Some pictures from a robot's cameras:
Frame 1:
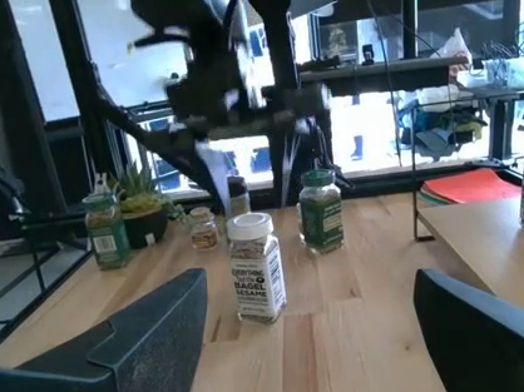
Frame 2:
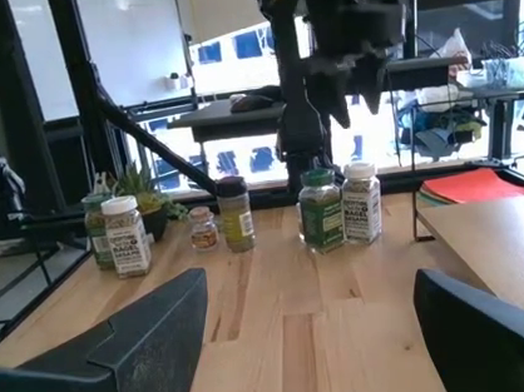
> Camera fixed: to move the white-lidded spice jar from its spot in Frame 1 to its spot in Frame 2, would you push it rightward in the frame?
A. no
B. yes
A.
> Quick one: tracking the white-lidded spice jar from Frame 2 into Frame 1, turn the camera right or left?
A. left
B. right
B.
